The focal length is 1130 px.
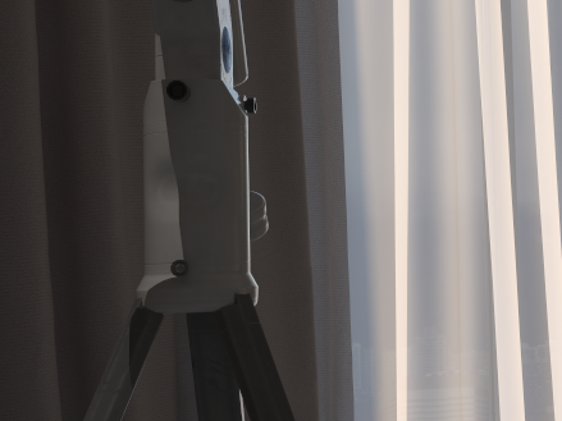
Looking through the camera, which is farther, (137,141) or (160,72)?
(137,141)

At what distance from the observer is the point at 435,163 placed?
2.24 meters

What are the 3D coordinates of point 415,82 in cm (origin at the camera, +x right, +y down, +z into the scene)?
(27, -26, 227)

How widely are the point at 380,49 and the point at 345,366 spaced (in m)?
0.61

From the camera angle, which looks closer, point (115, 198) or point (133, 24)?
point (115, 198)

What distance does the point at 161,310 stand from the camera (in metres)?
1.00

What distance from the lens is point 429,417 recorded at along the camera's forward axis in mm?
2231

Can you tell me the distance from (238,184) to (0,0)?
2.15ft

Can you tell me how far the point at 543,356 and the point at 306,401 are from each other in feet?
2.84

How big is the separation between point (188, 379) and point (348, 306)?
0.32 m

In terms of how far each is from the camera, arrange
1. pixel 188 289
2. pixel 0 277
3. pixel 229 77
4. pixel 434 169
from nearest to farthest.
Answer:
pixel 188 289, pixel 229 77, pixel 0 277, pixel 434 169

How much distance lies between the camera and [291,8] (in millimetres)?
1822

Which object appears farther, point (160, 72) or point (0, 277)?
point (0, 277)

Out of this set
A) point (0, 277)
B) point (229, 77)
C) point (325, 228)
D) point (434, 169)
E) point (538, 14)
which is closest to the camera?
point (229, 77)

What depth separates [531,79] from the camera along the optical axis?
243 cm

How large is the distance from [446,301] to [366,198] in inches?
11.4

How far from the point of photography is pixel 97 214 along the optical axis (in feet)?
5.17

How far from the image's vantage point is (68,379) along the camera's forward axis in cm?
162

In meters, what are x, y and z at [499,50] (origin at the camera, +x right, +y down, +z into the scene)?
(0.45, -0.34, 2.33)

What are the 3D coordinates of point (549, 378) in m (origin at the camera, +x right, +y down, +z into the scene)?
(0.58, 0.37, 2.42)

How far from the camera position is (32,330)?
1.51 metres

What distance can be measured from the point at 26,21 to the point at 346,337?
2.41 feet

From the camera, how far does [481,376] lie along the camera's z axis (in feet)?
7.60
